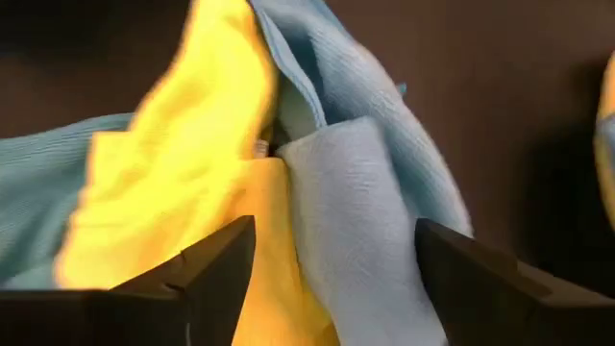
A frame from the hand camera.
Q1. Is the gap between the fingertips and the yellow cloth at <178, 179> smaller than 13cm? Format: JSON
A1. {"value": true}

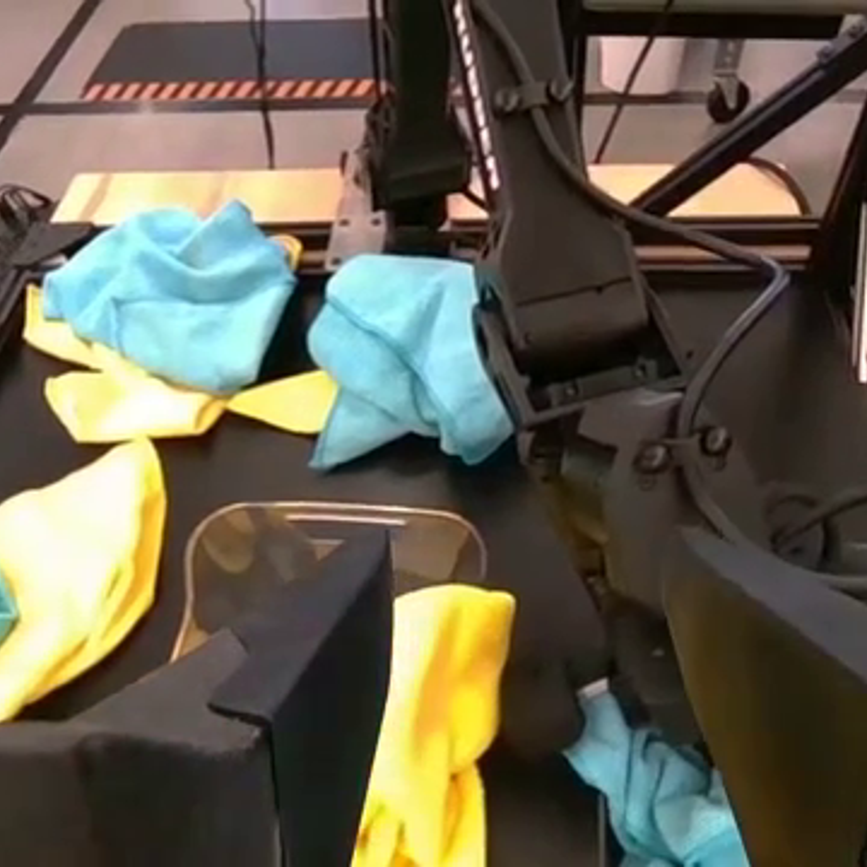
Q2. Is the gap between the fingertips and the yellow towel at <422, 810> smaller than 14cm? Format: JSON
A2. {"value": false}

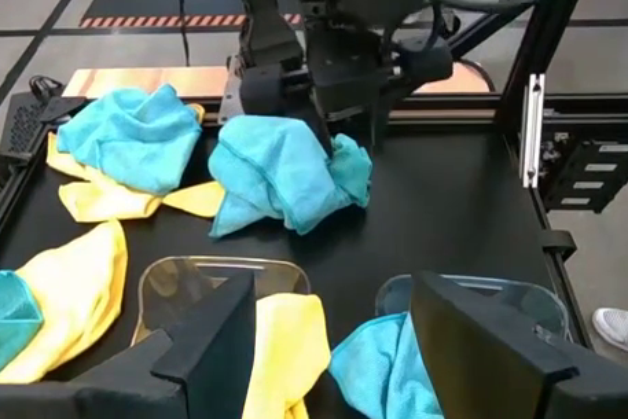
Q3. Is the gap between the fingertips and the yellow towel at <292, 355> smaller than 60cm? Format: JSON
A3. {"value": true}

